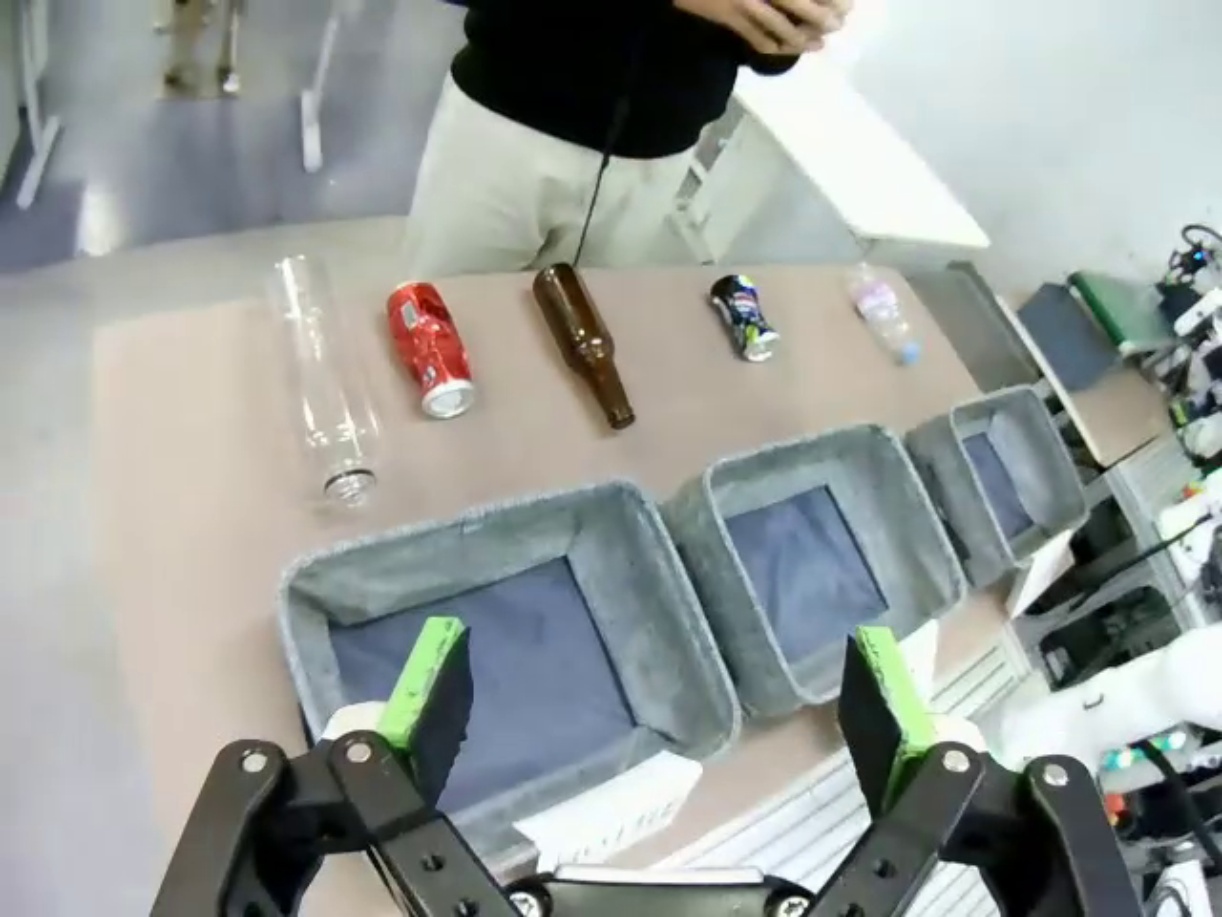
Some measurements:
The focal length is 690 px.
1. For a two-finger grasp, how wide is the red can?
6.0 centimetres.
2. The red can — depth?
60.9 centimetres.
